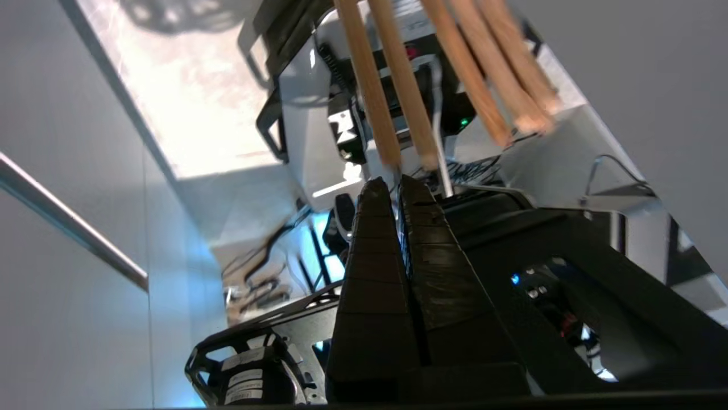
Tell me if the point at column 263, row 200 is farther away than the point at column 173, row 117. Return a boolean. true
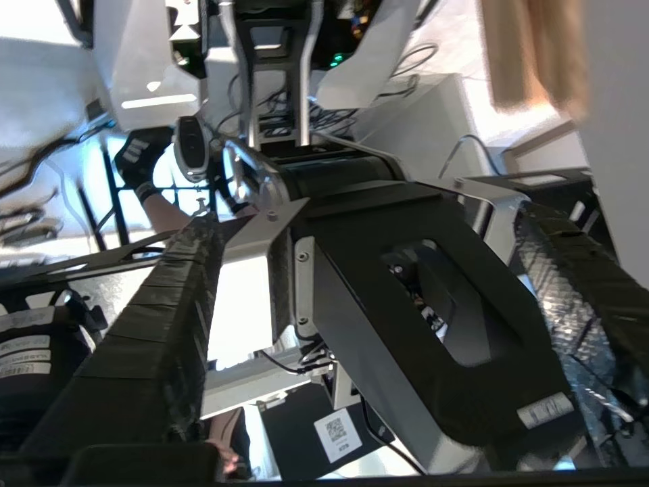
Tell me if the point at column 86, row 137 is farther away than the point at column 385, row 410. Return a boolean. true
